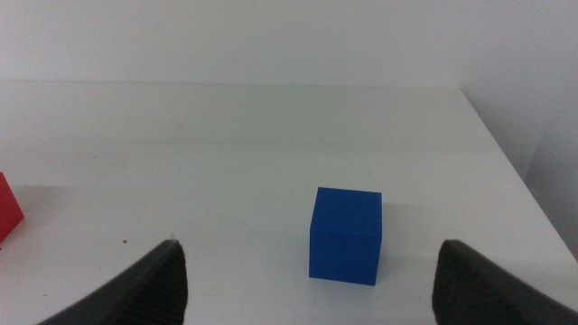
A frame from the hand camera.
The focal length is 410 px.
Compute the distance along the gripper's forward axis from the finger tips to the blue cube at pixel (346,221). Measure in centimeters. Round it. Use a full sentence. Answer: The forward distance from the fingertips along the tool axis to the blue cube at pixel (346,221) is 15 cm.
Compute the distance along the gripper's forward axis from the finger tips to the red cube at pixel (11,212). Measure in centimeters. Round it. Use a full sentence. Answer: The forward distance from the fingertips along the tool axis to the red cube at pixel (11,212) is 21 cm.
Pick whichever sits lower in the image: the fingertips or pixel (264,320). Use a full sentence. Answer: Pixel (264,320) is lower in the image.
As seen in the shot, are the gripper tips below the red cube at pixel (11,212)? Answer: Yes.
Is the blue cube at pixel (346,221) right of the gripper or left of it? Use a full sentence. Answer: To reach the blue cube at pixel (346,221), the hand has to go right.
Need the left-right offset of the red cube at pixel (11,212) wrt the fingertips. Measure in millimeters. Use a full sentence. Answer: Relative to the jaws, the side-to-side position of the red cube at pixel (11,212) is 246 mm to the left.
